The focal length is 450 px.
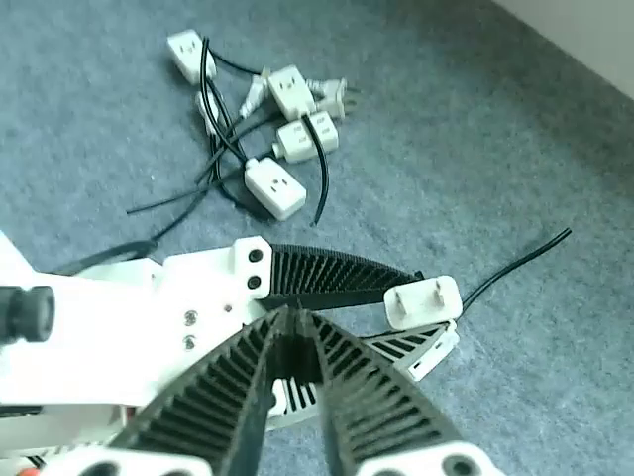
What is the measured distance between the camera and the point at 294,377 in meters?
0.117

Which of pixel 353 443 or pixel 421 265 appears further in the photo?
pixel 421 265

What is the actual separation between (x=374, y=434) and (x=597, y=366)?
0.336 m

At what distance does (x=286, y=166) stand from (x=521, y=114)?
0.765 feet

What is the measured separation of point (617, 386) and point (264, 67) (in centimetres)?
41.2

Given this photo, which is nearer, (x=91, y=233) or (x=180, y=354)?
(x=180, y=354)

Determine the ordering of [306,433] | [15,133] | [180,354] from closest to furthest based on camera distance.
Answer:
[180,354]
[306,433]
[15,133]

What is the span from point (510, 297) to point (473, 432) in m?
0.109

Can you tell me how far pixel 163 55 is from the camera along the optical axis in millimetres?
446

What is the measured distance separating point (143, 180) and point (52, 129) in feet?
0.335

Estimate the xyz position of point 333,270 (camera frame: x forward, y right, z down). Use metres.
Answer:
(0.180, 0.002, 0.013)

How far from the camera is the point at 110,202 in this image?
0.380 meters

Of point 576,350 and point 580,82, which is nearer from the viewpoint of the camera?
point 576,350

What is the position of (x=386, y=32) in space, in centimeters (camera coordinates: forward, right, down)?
(47.0, 6.1, -21.5)

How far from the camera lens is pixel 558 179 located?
0.407m

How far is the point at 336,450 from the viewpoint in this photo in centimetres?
8.3

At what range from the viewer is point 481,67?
0.455 m

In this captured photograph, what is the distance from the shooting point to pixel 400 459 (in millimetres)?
75

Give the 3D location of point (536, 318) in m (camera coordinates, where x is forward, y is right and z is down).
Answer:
(0.356, 0.165, 0.064)

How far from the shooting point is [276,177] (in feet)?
1.205

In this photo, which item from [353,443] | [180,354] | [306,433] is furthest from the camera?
[306,433]

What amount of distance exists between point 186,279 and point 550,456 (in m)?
0.293

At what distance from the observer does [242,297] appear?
168 mm
